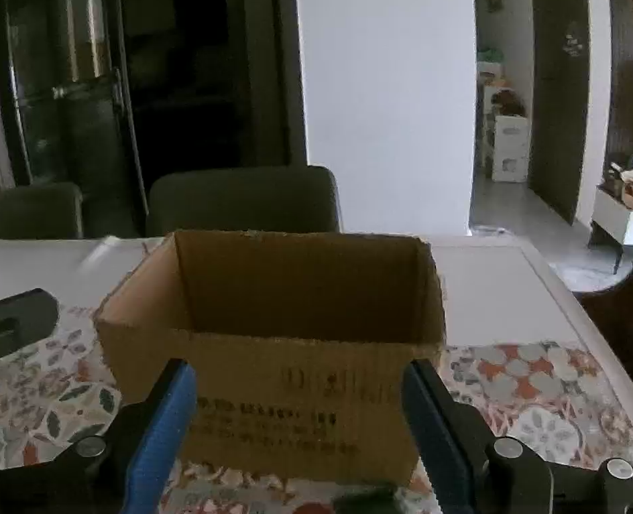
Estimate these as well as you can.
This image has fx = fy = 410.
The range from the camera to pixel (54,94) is 1.48 m.
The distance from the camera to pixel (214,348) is 0.24 m.
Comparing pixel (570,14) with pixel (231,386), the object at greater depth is pixel (570,14).
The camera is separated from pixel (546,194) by 2.93 m.
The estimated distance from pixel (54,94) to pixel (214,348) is 1.83 m.
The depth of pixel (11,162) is 1.59 m.
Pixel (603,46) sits 1.77 m from the camera.
